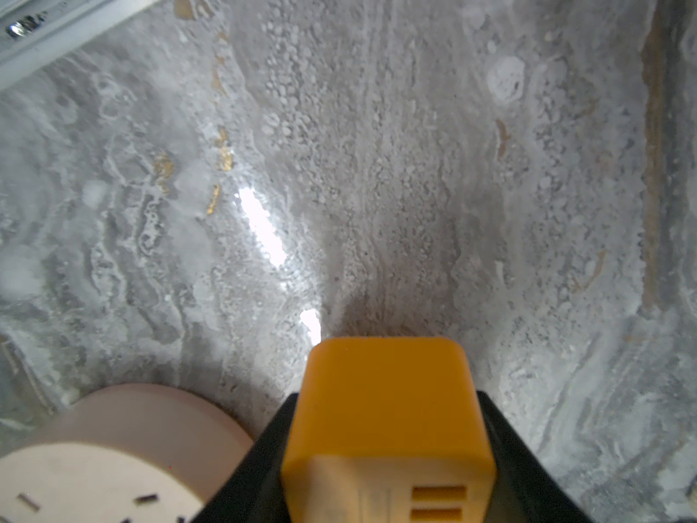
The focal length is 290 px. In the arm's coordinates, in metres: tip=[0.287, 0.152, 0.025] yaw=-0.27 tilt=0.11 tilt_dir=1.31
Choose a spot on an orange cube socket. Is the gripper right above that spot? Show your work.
Orange cube socket: pixel (390, 458)
Spot straight below the gripper: (389, 413)
Error right in the picture ≈ 0.001 m
Error up in the picture ≈ 0.020 m, after correcting for the viewing angle (in raw pixels, the point is below the landing spot)
Picture right, in the arm's axes = (cos(yaw), sin(yaw)) = (cos(-0.27), sin(-0.27)) = (0.964, -0.267)
Picture up, in the arm's axes = (-sin(yaw), cos(yaw)) = (0.267, 0.964)
Move = error right × picture right + error up × picture up = 0.001 × (0.964, -0.267) + 0.020 × (0.267, 0.964) = (0.006, 0.019) m
Target = tip + move = (0.287, 0.152) + (0.006, 0.019) = (0.293, 0.171) m
Distance to move = √(0.006² + 0.019²) = 0.01992 m
Lined up (within 0.02 m)? 0.01992 < 0.02, so yes
